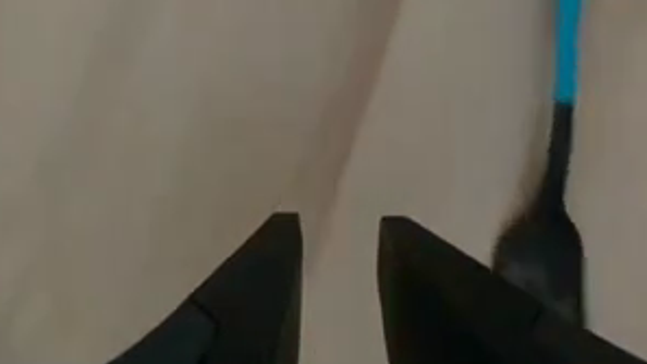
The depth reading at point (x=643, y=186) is 8.0 inches.
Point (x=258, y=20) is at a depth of 7.3 inches.
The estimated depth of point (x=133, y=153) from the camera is 7.2 inches.
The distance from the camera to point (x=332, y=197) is 7.5 inches.
